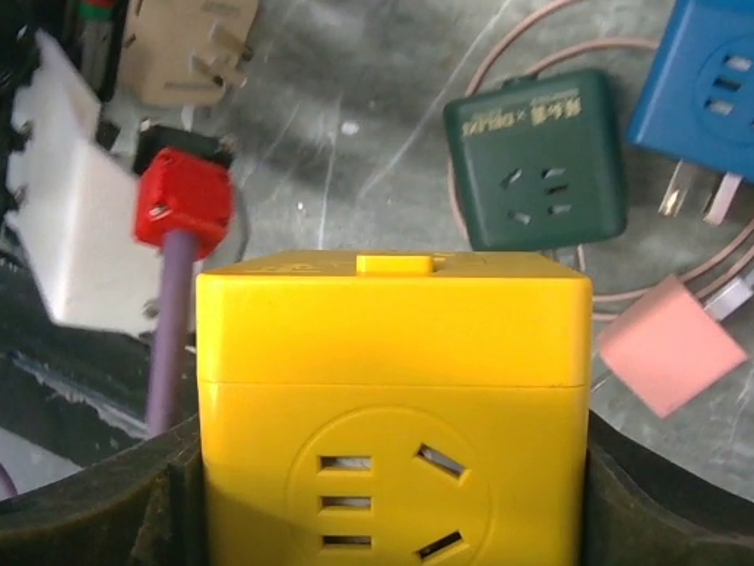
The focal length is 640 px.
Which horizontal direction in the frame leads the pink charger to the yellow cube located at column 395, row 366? Left
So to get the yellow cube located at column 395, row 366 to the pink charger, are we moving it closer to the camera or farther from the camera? Farther
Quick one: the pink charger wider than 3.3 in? No
